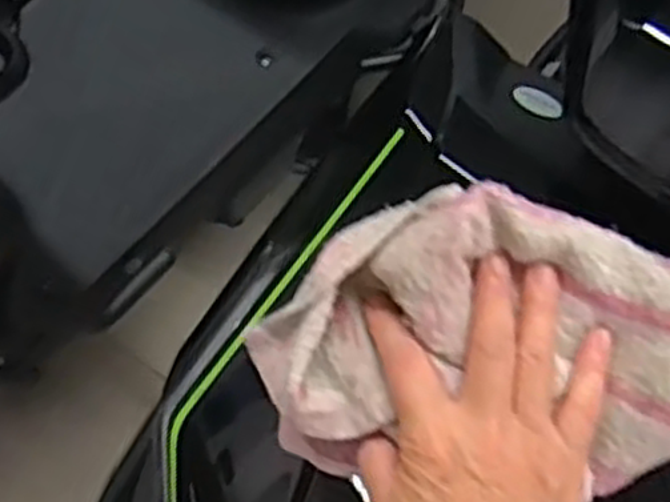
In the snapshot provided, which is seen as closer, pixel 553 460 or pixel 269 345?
pixel 553 460

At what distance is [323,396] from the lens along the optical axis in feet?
1.485

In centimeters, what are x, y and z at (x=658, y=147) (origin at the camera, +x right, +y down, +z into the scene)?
(19.6, -6.3, 58.7)

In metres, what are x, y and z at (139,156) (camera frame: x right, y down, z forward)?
(-0.263, -0.127, 1.279)

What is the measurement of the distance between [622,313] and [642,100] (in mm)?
212

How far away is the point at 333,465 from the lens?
1.544 ft

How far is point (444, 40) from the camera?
20.73 inches

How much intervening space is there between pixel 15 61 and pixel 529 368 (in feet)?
1.768

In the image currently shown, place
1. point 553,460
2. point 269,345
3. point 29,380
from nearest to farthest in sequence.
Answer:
1. point 553,460
2. point 269,345
3. point 29,380

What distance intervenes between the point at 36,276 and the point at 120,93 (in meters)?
0.395

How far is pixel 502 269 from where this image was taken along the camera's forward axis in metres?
0.445

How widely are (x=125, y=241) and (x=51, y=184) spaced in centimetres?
18.4

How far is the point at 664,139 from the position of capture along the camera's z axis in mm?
584

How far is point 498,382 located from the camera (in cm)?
42.0

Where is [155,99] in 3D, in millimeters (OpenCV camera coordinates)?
(-248, -209, 1311)

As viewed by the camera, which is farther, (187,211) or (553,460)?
(187,211)

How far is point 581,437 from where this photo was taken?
417mm

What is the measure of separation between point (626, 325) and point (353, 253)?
0.410ft

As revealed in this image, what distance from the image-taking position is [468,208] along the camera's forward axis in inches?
16.72

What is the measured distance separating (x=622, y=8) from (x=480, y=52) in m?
0.078

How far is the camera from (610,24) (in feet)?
1.654

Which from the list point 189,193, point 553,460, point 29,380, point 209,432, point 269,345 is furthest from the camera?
point 29,380

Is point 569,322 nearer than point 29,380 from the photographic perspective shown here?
Yes
